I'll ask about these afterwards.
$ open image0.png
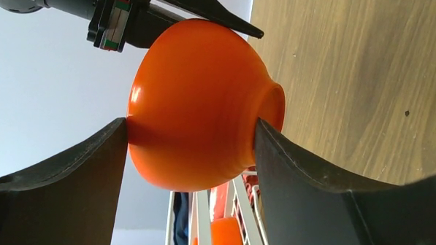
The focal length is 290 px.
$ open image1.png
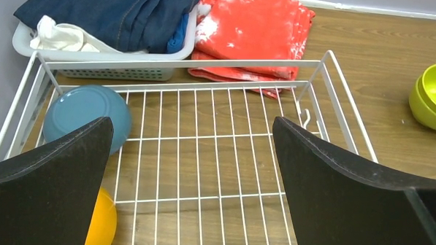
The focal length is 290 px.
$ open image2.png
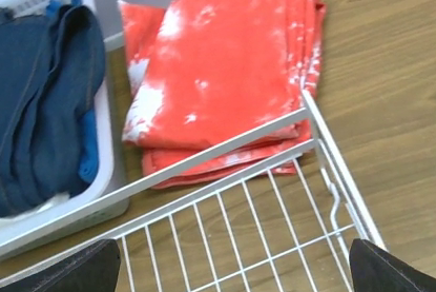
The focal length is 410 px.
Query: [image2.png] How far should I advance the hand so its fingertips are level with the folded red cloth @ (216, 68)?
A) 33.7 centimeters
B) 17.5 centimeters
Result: A)
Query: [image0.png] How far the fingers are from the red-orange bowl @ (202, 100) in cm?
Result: 1.8 centimeters.
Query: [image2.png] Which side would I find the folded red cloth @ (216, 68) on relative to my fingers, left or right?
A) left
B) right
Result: A)
